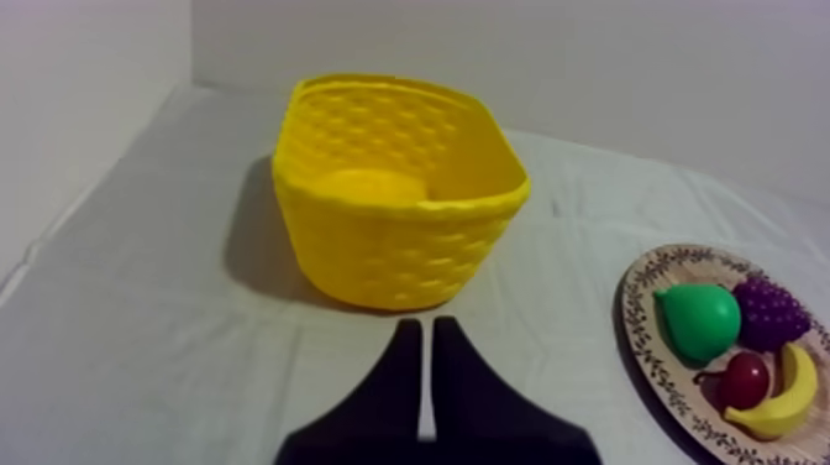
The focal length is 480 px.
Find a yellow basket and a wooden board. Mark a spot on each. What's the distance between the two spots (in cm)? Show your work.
Yellow basket: at (402, 183), depth ≈ 52.8 cm
Wooden board: at (672, 265), depth ≈ 48.3 cm
Gap in the image plane ≈ 31.8 cm
Depth gap = 52.8 - 48.3 = 4.5 cm
Straight-line distance = sqrt(gap in the image plane^2 + depth gap^2) = sqrt(31.8^2 + 4.5^2) = 32.1 cm
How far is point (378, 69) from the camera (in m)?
0.658
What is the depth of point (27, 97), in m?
0.306
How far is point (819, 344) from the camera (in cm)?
40.6
